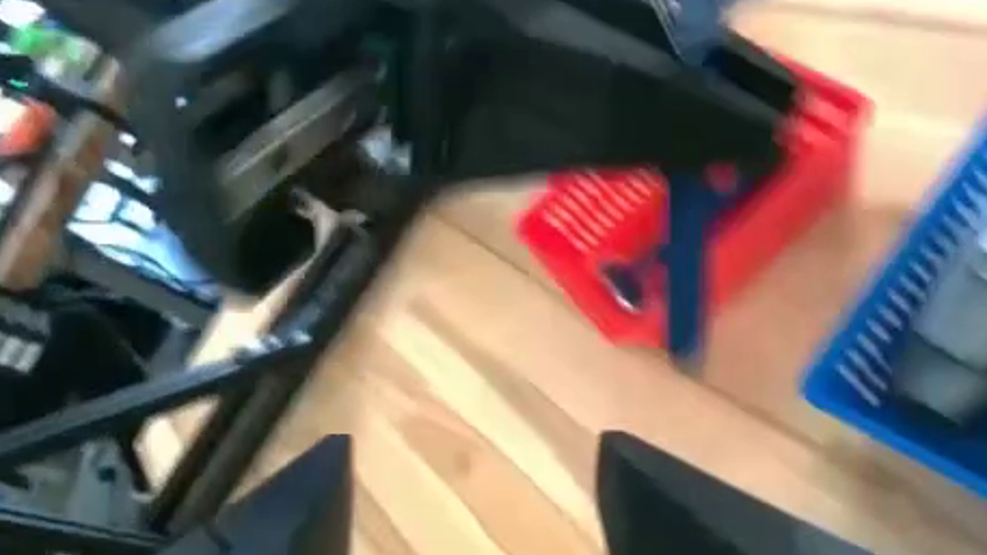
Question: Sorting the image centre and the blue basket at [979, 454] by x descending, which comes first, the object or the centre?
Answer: the object

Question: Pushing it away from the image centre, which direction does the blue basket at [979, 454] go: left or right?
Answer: right

